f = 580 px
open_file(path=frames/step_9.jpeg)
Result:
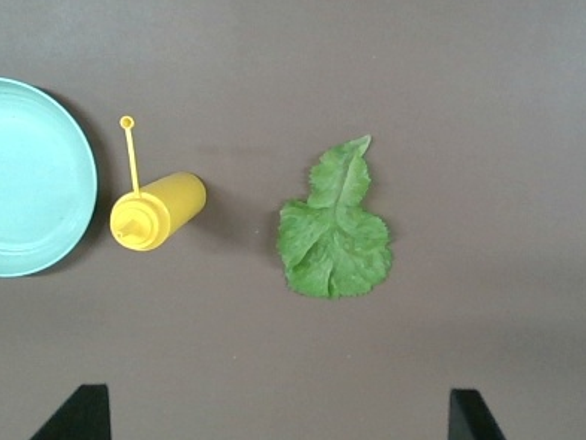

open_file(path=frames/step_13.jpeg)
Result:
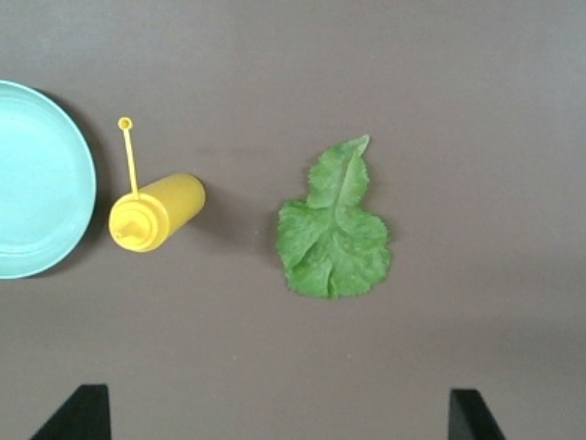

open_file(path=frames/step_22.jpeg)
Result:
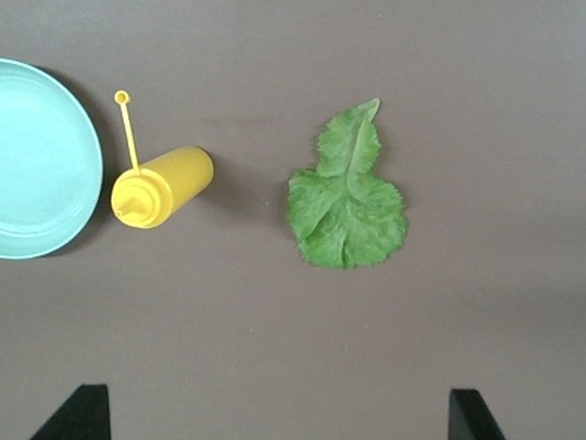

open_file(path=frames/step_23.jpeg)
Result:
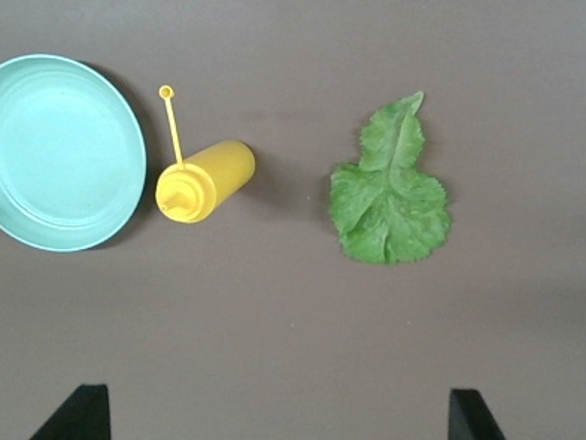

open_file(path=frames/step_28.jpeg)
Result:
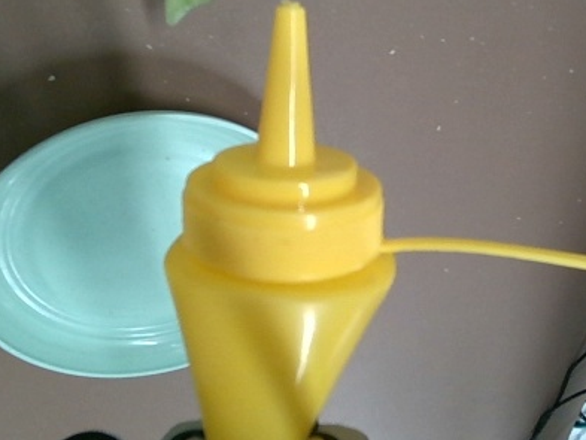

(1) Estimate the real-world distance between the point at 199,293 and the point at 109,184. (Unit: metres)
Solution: 0.23 metres
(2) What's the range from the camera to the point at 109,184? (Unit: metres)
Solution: 0.31 metres
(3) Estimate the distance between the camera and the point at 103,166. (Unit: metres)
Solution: 0.31 metres
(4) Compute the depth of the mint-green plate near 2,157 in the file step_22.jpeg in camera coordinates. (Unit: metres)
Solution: 0.59 metres
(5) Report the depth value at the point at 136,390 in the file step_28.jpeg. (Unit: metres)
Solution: 0.45 metres
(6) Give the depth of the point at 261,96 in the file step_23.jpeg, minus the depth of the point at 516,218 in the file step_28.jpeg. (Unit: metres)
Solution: 0.10 metres
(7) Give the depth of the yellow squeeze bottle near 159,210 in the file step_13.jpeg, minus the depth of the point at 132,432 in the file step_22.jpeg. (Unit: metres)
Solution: -0.21 metres
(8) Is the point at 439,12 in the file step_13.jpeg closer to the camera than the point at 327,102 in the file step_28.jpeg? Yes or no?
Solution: no
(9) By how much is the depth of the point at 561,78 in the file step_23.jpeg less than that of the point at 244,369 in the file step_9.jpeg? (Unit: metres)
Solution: 0.12 metres
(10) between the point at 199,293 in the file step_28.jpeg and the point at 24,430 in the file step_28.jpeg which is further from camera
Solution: the point at 24,430 in the file step_28.jpeg
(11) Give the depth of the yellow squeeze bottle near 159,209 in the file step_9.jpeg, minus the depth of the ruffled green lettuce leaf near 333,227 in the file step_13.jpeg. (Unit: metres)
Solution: -0.13 metres
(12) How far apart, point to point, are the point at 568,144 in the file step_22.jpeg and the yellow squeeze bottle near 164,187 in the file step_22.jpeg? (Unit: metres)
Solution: 0.38 metres
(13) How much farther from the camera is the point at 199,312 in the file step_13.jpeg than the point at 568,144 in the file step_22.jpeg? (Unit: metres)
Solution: 0.08 metres
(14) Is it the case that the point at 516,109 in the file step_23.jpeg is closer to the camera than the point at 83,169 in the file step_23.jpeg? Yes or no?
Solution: yes
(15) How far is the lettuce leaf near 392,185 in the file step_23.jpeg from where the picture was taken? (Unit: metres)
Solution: 0.55 metres
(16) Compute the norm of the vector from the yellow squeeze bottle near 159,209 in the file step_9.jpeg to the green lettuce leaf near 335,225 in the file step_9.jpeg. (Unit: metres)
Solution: 0.19 metres
